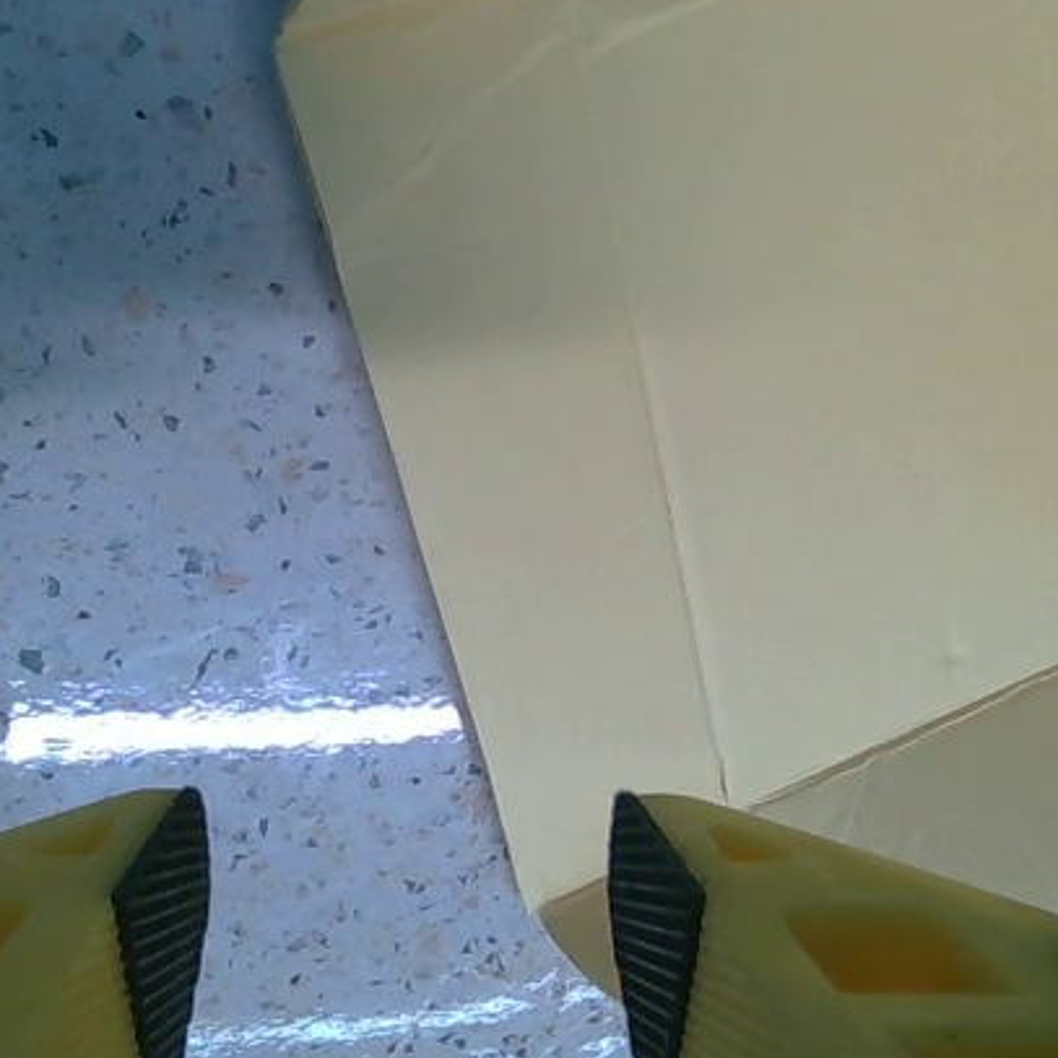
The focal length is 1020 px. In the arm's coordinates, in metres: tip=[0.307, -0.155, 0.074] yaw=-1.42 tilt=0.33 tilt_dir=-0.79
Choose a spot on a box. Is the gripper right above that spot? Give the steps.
Box: pixel (814, 344)
Spot straight below the gripper: (299, 587)
Offset right in the image ~ 0.083 m
Offset up in the image ~ 0.033 m
Image right, in the arm's axes = (cos(yaw), sin(yaw)) = (cos(-1.42), sin(-1.42)) = (0.150, -0.989)
Image up, in the arm's axes = (-sin(yaw), cos(yaw)) = (0.989, 0.150)
Move = offset right * image right + offset up * image up = 0.083 * (0.150, -0.989) + 0.033 * (0.989, 0.150) = (0.045, -0.077) m
Goal = tip + move = (0.307, -0.155) + (0.045, -0.077) = (0.352, -0.232) m
Distance to move = sqrt(0.045**2 + (-0.077)**2) = 0.089 m
Lined up (within 0.02 m)? 0.089 >= 0.02, so no
